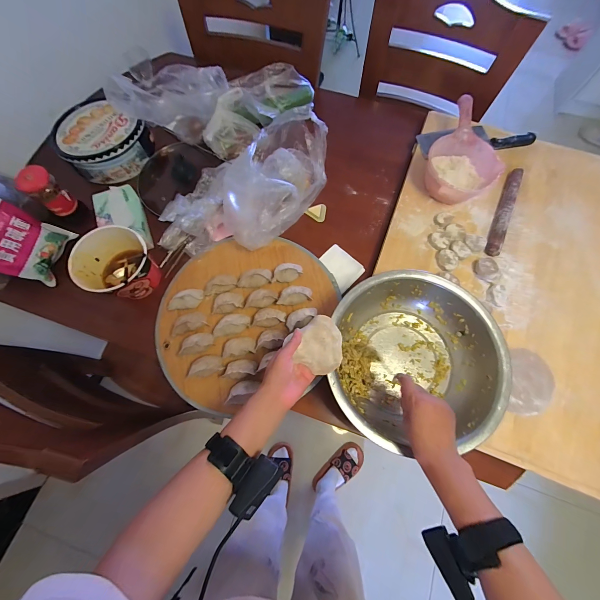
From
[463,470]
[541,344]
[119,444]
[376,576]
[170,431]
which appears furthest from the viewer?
[170,431]

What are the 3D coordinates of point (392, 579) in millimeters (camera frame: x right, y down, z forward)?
(351, 1055, 1070)

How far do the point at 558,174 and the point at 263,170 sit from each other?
713mm

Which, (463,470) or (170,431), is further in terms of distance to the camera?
(170,431)

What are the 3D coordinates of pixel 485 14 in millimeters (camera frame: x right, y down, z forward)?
(486, -751, 745)

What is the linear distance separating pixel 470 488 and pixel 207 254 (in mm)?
623

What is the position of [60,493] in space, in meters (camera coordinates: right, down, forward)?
(-0.931, 0.749, 1.101)

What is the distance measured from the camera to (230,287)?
637 mm

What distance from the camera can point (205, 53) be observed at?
915 mm

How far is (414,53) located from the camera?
2.810ft

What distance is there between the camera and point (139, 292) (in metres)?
0.603

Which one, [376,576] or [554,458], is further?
[376,576]

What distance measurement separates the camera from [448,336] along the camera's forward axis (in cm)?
56.3

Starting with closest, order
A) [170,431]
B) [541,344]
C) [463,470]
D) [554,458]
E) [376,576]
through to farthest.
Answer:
1. [463,470]
2. [554,458]
3. [541,344]
4. [376,576]
5. [170,431]

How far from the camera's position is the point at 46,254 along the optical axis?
0.619 m

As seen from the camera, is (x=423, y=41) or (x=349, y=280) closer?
(x=349, y=280)

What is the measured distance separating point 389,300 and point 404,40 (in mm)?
820

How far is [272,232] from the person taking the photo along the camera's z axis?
64.2 cm

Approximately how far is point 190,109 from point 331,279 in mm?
642

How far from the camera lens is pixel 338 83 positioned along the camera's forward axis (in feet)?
7.052

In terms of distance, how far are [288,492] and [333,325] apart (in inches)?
38.98

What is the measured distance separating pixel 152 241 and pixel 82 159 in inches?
9.75

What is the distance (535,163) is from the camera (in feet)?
2.319
